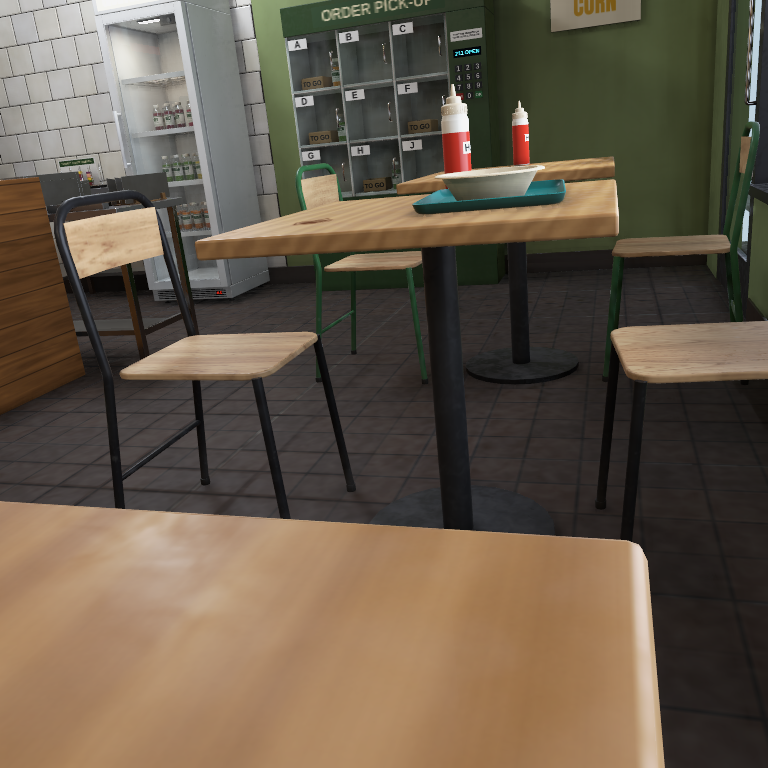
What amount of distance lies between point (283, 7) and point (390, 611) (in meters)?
5.150

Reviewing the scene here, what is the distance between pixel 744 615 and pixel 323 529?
4.359ft

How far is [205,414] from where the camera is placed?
8.812 ft

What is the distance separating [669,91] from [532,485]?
3.284 meters

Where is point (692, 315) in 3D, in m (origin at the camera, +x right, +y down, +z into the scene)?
(1.430, -0.318, 3.345)

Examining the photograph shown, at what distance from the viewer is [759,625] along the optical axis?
129.4 cm

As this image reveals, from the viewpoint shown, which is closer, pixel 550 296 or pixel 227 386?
pixel 227 386

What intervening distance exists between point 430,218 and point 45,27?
520.3cm

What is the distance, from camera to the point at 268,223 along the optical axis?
1.438 metres

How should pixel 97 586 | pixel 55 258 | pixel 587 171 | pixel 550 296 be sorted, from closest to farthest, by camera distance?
pixel 97 586 < pixel 587 171 < pixel 55 258 < pixel 550 296

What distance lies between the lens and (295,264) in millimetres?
5220

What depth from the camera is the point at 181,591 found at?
21.9 centimetres

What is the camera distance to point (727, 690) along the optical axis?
3.793 ft

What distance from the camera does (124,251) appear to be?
1738 mm

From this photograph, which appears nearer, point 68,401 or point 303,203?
point 303,203

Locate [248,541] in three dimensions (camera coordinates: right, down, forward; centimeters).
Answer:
(-4.6, 5.3, 24.4)

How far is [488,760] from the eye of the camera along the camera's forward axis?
0.149 metres

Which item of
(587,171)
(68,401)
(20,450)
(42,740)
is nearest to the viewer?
(42,740)

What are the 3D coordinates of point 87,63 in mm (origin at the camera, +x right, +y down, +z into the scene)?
(-2124, -2296, 5170)

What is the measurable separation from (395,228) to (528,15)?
12.397 feet

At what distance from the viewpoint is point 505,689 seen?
0.167 metres

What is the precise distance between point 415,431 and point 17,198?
6.538ft

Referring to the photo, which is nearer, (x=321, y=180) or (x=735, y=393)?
(x=735, y=393)
